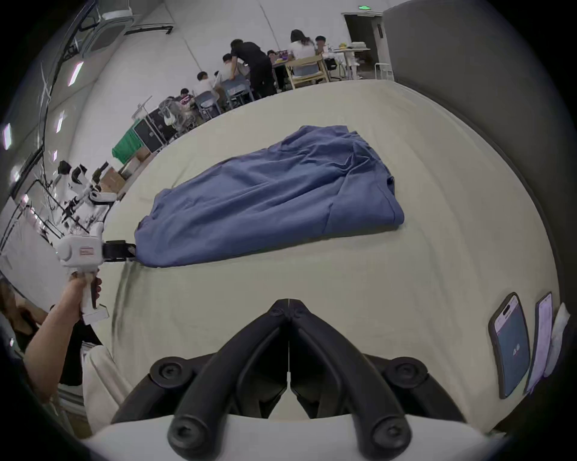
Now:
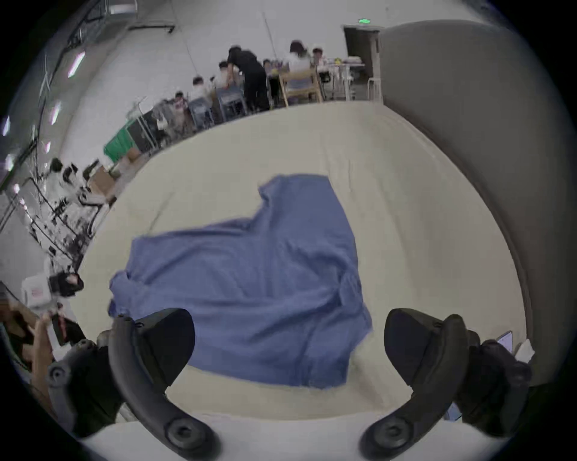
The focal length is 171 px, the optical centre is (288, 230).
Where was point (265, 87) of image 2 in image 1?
[271, 77]
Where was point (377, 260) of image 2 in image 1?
[420, 209]
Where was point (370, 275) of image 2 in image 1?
[416, 225]
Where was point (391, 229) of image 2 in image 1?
[428, 180]
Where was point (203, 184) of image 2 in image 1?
[215, 157]
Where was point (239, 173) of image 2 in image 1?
[253, 141]
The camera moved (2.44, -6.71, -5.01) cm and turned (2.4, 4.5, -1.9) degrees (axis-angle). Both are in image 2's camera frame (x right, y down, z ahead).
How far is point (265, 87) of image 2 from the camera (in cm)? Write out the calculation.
Match in image 1: (271, 77)
Lens distortion: too large to triangulate
Depth by eye ≈ 208.1 cm
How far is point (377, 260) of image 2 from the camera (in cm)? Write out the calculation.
Match in image 1: (420, 209)
Lens distortion: too large to triangulate
Depth by eye ≈ 26.6 cm
